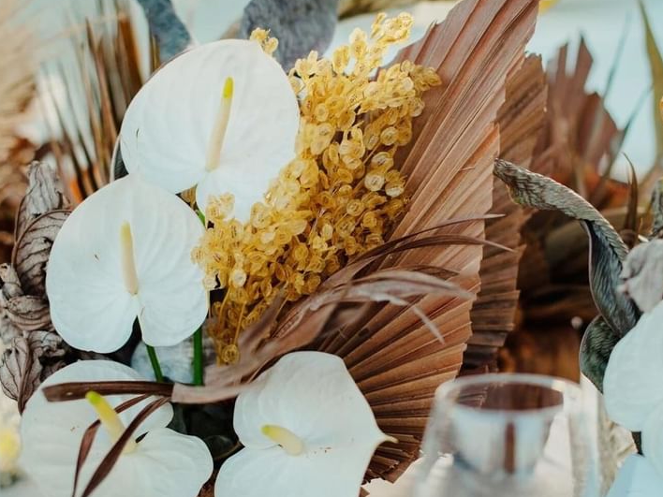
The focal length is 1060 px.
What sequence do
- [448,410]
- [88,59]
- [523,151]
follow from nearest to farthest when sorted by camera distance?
[448,410] < [523,151] < [88,59]

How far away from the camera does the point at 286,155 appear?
1.70ft

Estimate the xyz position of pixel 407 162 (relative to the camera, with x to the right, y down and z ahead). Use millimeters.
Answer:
(40, -45, 555)

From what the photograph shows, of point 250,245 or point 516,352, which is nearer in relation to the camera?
point 250,245

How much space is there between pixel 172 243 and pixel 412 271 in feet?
0.39

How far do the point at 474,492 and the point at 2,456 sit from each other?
0.53 metres

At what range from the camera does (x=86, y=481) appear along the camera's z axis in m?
0.49

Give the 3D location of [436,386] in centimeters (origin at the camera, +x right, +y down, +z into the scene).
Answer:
(5, 7, 54)

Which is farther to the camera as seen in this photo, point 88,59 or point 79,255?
point 88,59

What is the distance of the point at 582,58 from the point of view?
96 cm

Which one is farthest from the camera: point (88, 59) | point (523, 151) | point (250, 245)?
point (88, 59)

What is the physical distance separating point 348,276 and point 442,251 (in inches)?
2.7

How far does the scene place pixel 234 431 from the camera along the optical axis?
1.80 ft

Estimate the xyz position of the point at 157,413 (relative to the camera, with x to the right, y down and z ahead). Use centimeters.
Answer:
(-9, 8, 52)

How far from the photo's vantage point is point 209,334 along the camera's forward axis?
1.84 feet

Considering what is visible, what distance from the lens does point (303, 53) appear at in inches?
25.9

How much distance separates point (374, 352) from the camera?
542mm

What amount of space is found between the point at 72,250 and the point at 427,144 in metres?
0.19

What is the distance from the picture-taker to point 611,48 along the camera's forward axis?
2203 mm

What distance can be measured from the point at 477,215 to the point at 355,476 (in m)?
0.14

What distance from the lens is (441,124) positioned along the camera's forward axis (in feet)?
1.79

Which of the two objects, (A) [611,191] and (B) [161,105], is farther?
(A) [611,191]
